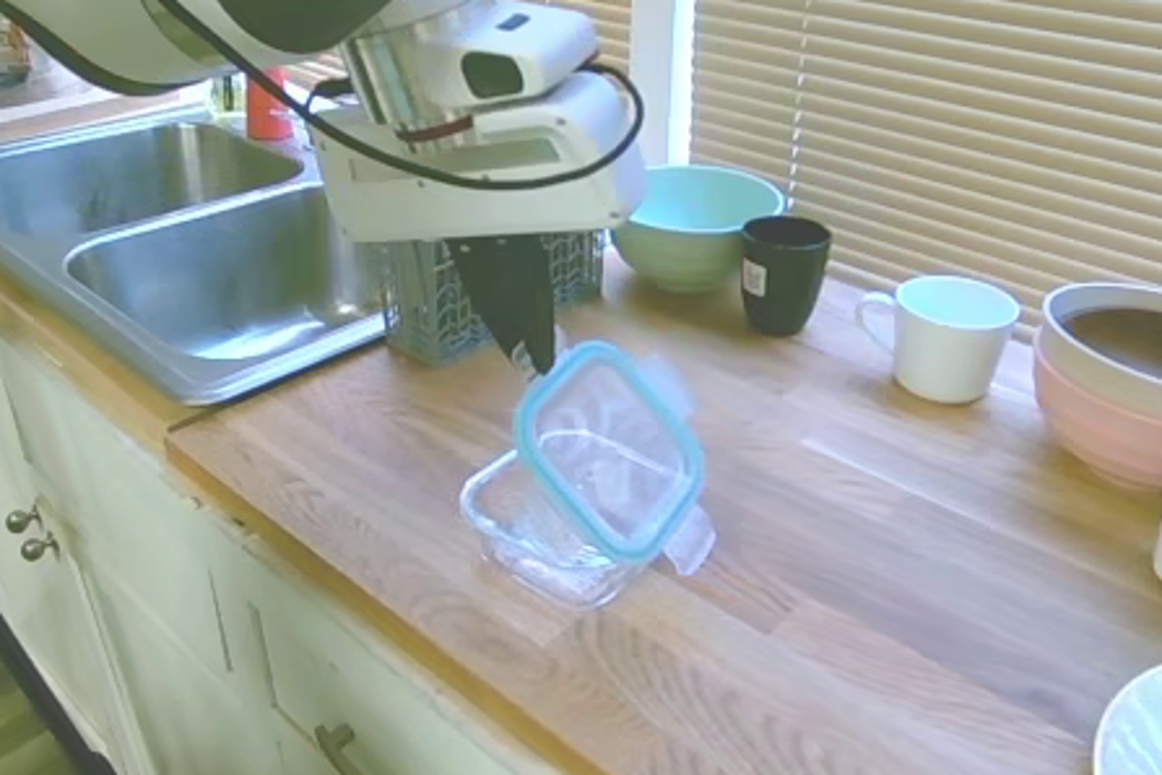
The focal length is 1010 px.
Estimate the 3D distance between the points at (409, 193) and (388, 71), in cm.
9.0
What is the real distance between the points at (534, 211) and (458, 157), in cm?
5.2
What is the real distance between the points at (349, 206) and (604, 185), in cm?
17.8
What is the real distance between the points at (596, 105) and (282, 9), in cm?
16.1
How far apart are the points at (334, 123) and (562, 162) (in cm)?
14.7
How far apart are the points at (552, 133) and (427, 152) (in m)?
0.085
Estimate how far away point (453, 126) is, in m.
0.526
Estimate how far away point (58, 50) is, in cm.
47.3
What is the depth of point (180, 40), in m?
0.432
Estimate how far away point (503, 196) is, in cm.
54.8
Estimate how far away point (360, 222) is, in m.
0.610
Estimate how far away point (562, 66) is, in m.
0.488
